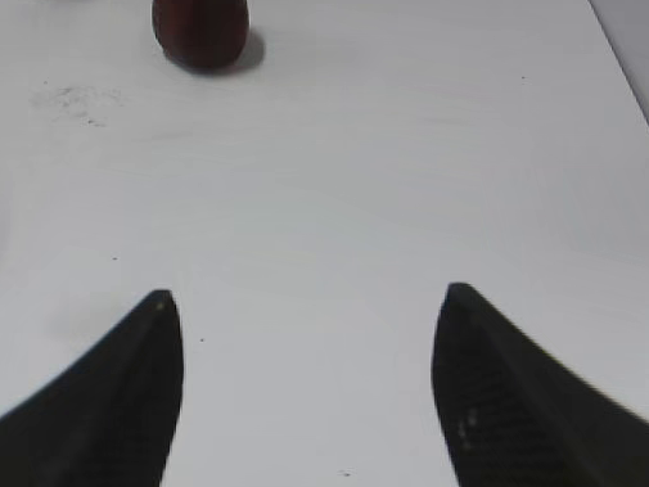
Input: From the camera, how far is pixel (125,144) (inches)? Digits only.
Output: 16.8
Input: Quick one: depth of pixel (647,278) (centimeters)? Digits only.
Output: 36.2
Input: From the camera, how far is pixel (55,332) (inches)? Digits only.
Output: 13.6
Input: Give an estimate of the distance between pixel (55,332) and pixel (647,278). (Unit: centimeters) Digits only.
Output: 32.9
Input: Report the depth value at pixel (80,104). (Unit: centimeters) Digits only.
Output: 45.1
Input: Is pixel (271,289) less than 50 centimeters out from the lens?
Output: Yep.
